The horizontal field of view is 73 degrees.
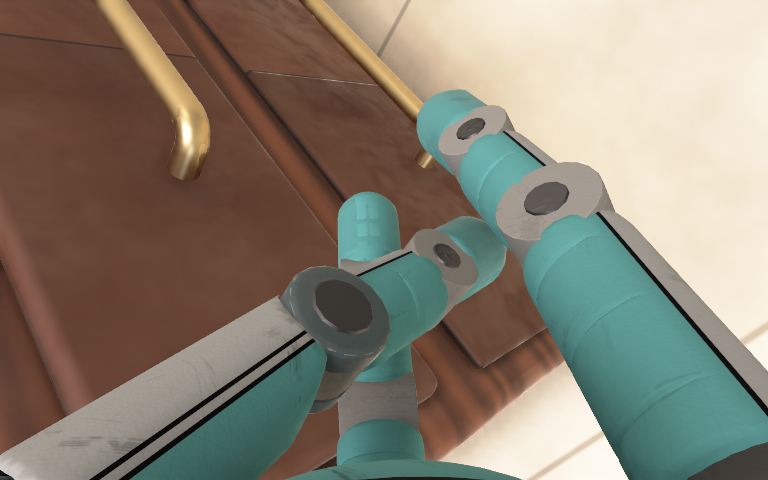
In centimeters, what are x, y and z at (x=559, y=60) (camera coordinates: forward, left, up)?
(46.8, -15.7, 16.1)

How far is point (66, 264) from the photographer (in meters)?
0.21

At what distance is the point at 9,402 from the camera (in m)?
0.18

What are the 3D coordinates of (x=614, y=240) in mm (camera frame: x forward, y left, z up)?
(87, -39, 0)

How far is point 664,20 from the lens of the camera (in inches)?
16.14

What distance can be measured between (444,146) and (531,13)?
40.4 centimetres

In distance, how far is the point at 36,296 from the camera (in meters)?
0.20

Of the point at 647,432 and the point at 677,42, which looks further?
the point at 677,42

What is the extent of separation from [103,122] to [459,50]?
1.194ft

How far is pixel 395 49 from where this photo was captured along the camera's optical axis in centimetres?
58.5

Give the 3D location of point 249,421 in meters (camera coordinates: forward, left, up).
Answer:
(0.075, 0.019, -0.026)

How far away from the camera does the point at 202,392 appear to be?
0.240ft

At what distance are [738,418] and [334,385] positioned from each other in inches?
2.53

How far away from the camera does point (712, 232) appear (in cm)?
41.0

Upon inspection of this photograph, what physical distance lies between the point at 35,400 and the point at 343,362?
15.0 cm

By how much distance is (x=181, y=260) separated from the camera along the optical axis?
0.24 m

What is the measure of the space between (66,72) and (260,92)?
14.0 cm

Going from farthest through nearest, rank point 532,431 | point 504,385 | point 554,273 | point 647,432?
point 532,431, point 504,385, point 554,273, point 647,432

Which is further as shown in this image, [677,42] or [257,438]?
[677,42]

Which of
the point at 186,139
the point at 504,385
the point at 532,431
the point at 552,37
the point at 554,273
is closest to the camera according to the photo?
the point at 554,273

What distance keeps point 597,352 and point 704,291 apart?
412 mm

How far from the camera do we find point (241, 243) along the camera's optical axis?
268 mm

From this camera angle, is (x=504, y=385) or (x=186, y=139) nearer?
(x=186, y=139)
